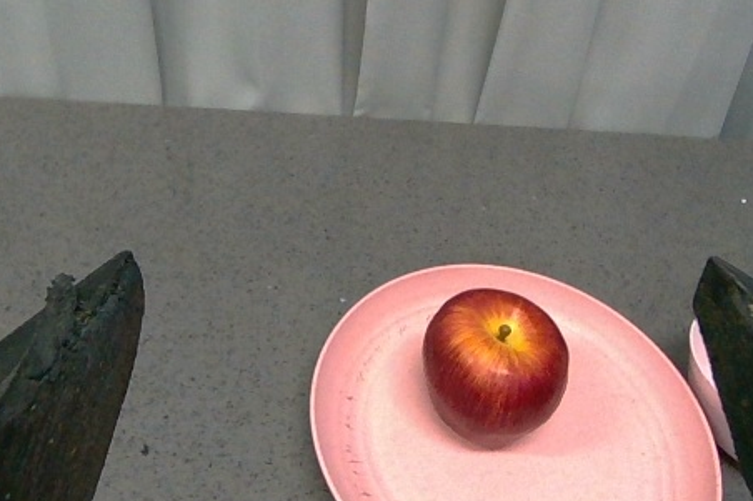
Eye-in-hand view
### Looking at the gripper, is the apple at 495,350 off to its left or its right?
It's right for the apple at 495,350.

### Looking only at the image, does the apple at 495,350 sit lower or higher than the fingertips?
In the image, the apple at 495,350 appears lower than the fingertips.

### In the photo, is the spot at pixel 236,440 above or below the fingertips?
The spot at pixel 236,440 appears below the fingertips in the photo.

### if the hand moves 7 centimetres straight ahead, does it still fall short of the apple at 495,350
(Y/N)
Y.

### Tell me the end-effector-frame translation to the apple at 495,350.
The gripper should go 6.7 centimetres right, 20.0 centimetres down and 17.6 centimetres forward.

